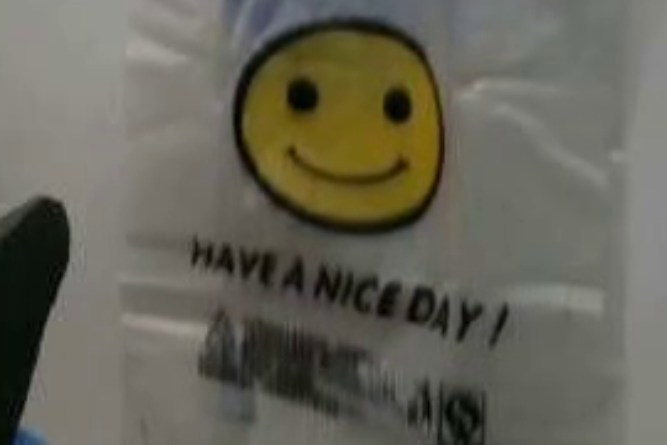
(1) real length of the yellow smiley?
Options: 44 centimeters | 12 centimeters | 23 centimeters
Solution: 12 centimeters
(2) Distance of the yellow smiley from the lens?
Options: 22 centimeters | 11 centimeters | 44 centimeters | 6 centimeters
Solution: 44 centimeters
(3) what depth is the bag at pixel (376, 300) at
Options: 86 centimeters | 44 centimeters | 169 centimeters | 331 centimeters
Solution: 44 centimeters
